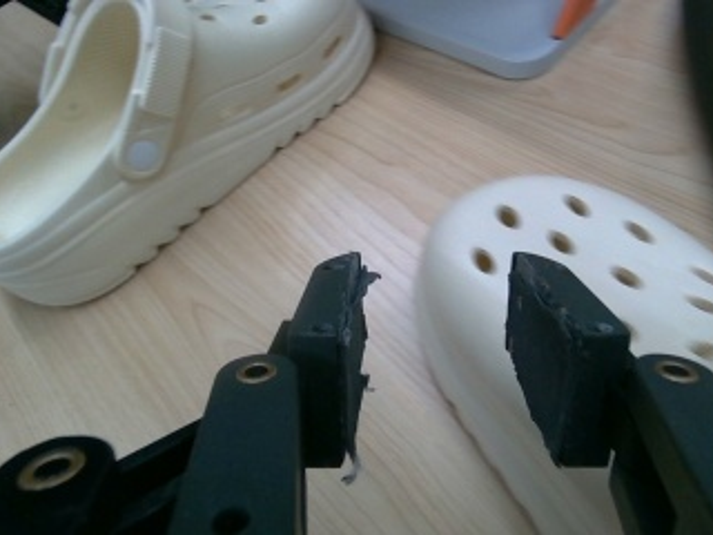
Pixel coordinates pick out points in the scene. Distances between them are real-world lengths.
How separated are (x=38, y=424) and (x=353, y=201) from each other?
186 mm

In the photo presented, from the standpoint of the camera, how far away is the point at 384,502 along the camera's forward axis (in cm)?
18.5

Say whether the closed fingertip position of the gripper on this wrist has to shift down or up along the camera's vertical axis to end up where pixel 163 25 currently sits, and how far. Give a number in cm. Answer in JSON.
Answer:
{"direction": "up", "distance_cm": 11.1}

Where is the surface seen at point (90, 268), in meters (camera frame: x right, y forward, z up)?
(-0.131, 0.252, -0.001)

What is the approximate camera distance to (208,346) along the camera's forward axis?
0.789 feet

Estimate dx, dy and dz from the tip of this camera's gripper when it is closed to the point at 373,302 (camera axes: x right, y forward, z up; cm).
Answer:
(-1.0, 12.0, -1.0)

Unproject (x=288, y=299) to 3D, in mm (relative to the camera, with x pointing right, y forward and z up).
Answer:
(-33, 243, -16)

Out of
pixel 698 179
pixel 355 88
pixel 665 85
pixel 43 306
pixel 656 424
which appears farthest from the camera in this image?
pixel 355 88

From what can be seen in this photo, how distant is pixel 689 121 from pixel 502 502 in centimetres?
21.5

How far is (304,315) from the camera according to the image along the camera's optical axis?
3.14 inches

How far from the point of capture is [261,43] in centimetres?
25.4

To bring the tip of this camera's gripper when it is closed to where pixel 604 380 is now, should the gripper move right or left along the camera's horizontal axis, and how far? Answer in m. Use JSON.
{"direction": "right", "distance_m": 0.018}

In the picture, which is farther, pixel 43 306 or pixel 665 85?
pixel 43 306

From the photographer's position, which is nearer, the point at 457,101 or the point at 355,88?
the point at 457,101

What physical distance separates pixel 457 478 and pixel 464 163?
6.28 inches

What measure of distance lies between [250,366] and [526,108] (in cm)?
25.3

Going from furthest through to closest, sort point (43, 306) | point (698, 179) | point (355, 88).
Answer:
1. point (355, 88)
2. point (43, 306)
3. point (698, 179)

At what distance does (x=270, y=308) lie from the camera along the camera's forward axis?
0.798ft

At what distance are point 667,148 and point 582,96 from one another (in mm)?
57

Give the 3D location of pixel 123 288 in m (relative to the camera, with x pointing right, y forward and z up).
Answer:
(-0.125, 0.273, -0.011)

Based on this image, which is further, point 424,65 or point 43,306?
point 424,65

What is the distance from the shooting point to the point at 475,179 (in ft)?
0.833

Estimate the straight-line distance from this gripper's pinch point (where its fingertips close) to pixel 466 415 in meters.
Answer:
0.095

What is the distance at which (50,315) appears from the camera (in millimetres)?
276

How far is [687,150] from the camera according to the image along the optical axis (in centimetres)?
23.2

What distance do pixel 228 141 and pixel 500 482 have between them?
0.214 meters

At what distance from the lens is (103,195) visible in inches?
9.38
